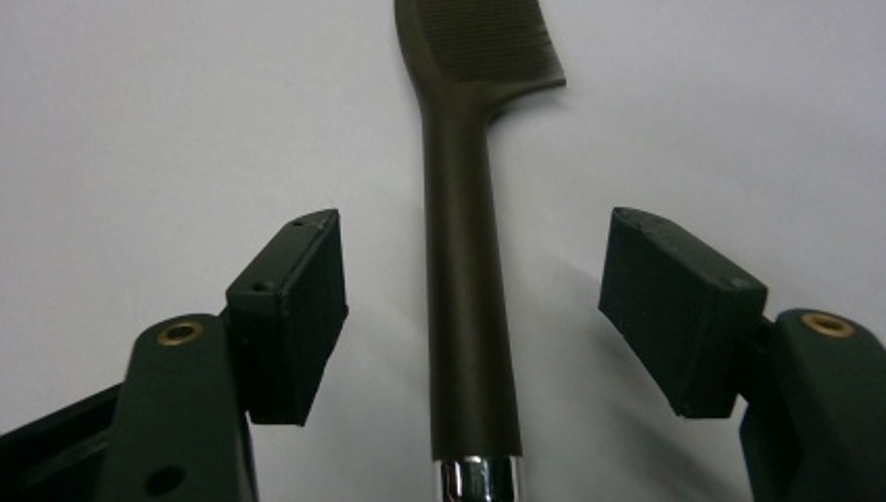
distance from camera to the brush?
14.7cm
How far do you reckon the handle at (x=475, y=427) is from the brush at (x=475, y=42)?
11.9cm
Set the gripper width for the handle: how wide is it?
1.7cm
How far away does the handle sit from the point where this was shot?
8.1cm
